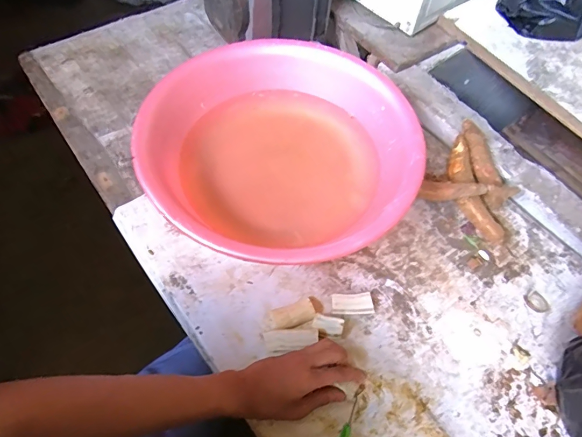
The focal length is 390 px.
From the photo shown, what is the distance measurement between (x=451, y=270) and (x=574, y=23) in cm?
61.5

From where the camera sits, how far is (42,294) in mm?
1214

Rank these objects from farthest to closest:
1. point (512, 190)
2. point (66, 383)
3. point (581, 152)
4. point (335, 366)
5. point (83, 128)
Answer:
point (581, 152), point (83, 128), point (512, 190), point (335, 366), point (66, 383)

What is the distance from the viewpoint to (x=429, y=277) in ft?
1.952

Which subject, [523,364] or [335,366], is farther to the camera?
[523,364]

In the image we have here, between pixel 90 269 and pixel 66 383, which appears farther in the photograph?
pixel 90 269

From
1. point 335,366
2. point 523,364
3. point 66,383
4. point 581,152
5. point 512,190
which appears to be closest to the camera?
point 66,383

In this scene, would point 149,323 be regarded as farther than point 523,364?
Yes

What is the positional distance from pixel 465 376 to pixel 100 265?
1.147m

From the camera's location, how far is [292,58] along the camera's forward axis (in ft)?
2.298

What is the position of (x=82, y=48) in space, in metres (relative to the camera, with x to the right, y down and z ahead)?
(-0.428, -0.348, 0.808)

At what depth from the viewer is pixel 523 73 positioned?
0.772m

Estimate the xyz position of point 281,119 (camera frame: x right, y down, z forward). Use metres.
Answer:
(-0.017, -0.177, 0.708)

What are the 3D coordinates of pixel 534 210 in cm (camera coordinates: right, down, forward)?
(41.8, -1.3, 67.6)

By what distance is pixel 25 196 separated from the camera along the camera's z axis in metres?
1.345

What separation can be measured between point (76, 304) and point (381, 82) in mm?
1101

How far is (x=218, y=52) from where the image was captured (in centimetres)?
67.4

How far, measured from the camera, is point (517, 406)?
51.0 centimetres

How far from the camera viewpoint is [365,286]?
583mm

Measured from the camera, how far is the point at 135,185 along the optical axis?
2.107 ft

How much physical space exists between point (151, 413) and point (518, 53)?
35.40 inches

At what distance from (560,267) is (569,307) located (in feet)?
0.217

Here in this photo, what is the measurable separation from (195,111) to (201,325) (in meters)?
0.362
